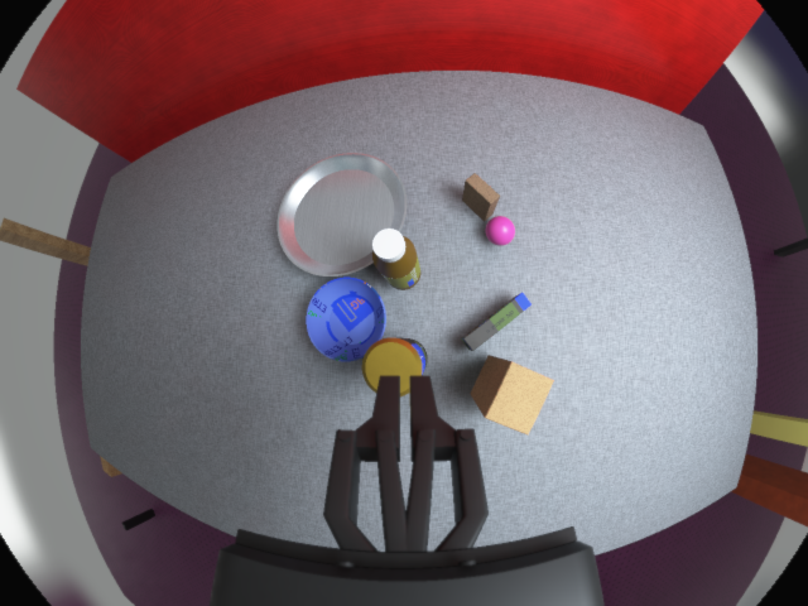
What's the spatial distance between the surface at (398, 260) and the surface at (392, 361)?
10.0 centimetres

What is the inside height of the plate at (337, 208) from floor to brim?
1.8 centimetres

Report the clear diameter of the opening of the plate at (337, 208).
19.2 centimetres

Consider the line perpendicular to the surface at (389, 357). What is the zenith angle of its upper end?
0°

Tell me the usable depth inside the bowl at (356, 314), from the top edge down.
3.0 centimetres

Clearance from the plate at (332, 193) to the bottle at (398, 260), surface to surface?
0.7 centimetres

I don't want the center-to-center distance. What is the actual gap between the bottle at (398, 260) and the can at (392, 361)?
6.4 centimetres

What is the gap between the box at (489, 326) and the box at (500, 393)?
2.0 centimetres

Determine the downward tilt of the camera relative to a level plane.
80°

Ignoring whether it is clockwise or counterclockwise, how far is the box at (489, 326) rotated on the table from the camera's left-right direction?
36°

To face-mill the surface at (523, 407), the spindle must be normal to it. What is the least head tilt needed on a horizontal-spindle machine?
90°

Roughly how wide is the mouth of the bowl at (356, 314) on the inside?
10.1 centimetres

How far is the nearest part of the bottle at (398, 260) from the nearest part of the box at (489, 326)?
9.2 centimetres

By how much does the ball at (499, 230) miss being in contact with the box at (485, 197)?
0.7 centimetres

